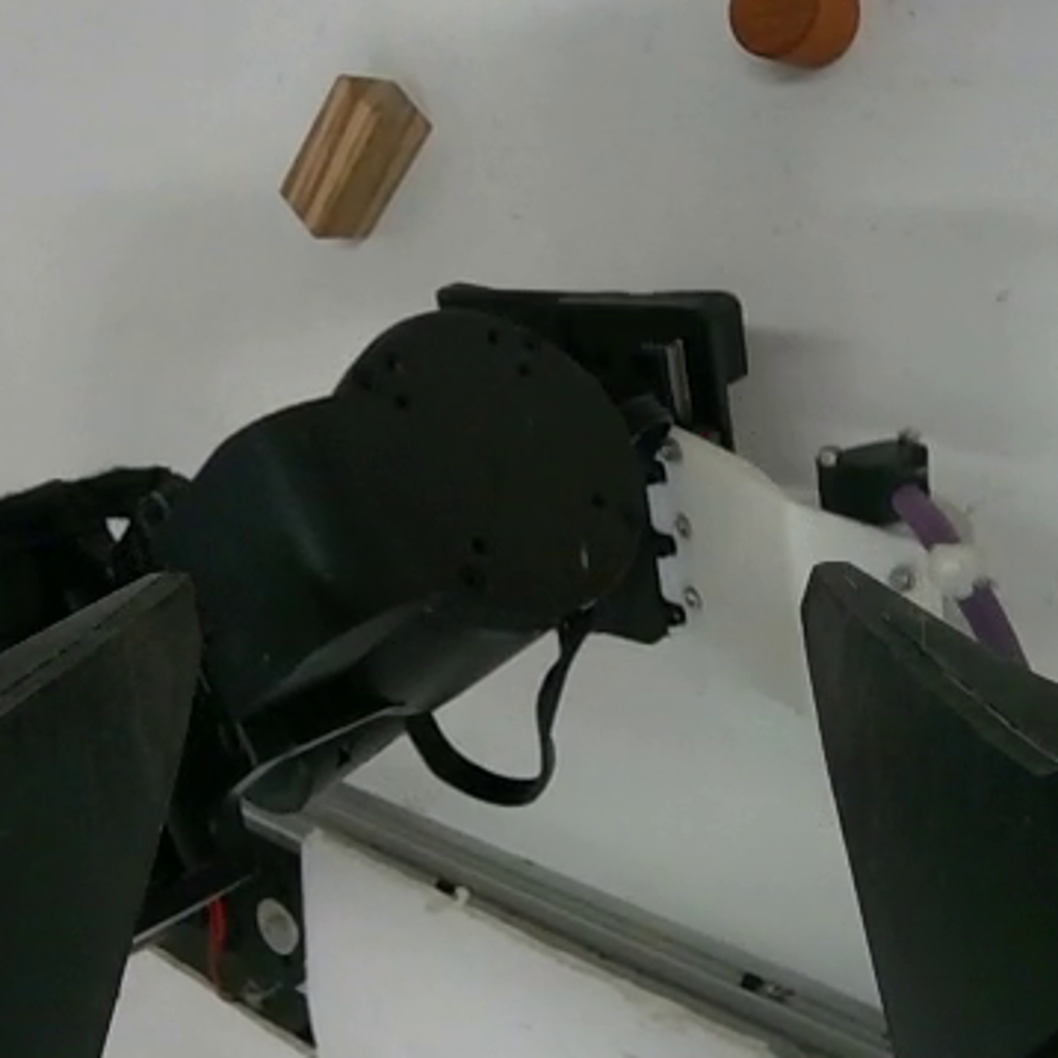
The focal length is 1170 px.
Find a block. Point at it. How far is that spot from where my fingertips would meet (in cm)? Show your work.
Where the fingertips would meet: at (499, 591), depth ≈ 14.9 cm
Block: at (367, 137), depth ≈ 44.2 cm
Ahead = object depth − fingertip depth = 44.2 − 14.9 = 29.3 cm
Right of the fingertips ≈ -6.0 cm
Down from the fingertips ≈ -13.4 cm
Total distance = √(ahead² + right² + down²) = √(29.3² + (-6.0)² + (-13.4)²) = 32.8 cm
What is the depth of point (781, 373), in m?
0.378
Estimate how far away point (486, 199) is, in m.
0.446
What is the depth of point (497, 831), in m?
0.492
